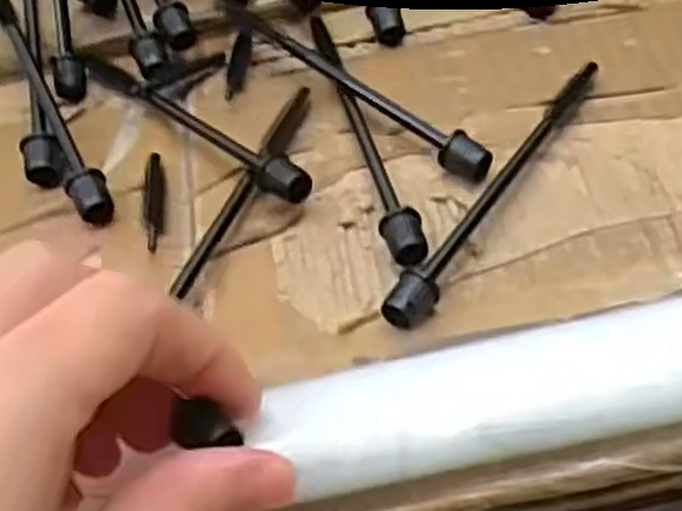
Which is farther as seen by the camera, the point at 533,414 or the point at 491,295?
the point at 491,295

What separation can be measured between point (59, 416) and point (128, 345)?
0.78 inches

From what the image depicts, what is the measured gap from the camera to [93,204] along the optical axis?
24.7 cm

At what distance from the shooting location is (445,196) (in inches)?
9.53

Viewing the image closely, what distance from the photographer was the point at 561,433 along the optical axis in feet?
0.610

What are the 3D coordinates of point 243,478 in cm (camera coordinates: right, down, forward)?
(-1.8, 4.1, 17.1)

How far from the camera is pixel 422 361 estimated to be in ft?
0.643

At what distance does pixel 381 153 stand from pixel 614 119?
0.065 m

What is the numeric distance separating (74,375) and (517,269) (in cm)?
11.9

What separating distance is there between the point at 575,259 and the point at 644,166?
0.119 feet

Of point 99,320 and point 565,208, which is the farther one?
point 565,208

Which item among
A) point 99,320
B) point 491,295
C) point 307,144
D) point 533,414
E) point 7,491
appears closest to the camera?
point 7,491

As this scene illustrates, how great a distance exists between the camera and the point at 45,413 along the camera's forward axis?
0.441 ft

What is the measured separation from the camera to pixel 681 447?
0.191 metres

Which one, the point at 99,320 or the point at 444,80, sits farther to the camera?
the point at 444,80

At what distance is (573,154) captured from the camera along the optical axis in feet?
0.802

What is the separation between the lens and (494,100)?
0.857 ft

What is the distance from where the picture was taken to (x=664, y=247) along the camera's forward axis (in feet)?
0.722

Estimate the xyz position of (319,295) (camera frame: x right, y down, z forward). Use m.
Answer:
(-0.005, 0.010, 0.227)

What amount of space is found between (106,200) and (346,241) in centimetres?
6.6

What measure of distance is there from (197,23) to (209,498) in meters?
0.169

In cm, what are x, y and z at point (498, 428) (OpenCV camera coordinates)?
(3.2, 3.5, 18.5)

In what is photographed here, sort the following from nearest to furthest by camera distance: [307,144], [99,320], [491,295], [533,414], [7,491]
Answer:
[7,491], [99,320], [533,414], [491,295], [307,144]
